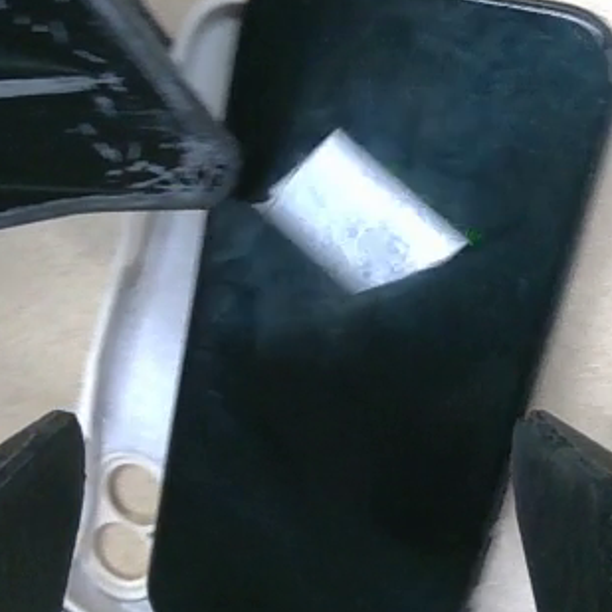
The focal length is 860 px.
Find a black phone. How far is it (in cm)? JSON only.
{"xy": [351, 401], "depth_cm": 16.6}
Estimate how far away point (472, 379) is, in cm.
15.7
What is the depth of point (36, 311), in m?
0.21
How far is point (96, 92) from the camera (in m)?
0.13
